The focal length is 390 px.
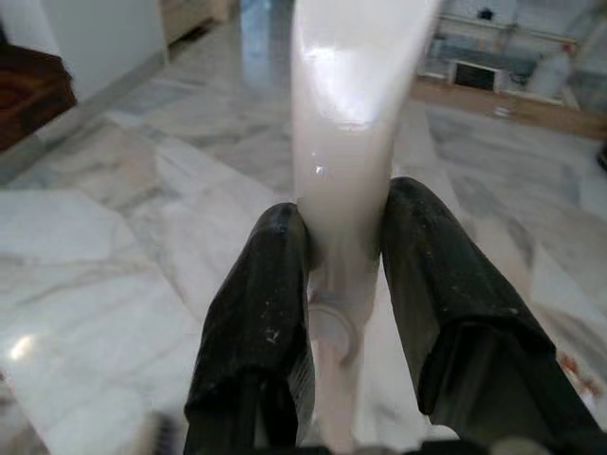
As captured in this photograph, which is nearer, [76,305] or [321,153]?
[321,153]

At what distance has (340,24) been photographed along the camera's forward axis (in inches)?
2.85

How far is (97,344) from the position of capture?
2.674 ft

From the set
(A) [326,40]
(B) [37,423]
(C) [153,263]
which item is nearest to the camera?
(A) [326,40]

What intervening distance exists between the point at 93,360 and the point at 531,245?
1.165 metres

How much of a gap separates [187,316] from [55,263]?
0.363 meters

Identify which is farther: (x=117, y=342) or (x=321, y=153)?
(x=117, y=342)

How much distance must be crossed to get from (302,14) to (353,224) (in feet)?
0.141

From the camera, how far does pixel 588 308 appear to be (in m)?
0.977

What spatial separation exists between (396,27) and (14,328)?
102.0 centimetres

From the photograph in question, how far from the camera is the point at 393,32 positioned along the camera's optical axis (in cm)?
7.2

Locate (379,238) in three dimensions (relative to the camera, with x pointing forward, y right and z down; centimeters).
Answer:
(9.1, 1.8, 0.4)

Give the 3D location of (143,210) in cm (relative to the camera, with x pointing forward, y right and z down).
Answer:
(108.4, -45.1, -3.6)

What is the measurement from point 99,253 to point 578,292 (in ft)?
4.053

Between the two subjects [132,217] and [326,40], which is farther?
[132,217]

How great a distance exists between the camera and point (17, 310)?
2.788 feet

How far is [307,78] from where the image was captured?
0.075 m

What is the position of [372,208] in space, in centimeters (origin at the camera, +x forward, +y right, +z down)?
(8.4, 1.5, -0.3)

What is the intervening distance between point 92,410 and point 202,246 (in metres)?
0.427

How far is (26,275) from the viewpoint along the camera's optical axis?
90.8cm

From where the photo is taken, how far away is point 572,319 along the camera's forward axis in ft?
3.106

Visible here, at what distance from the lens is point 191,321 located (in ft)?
2.829

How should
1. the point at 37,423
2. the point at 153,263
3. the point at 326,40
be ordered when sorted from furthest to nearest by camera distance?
the point at 153,263 > the point at 37,423 > the point at 326,40
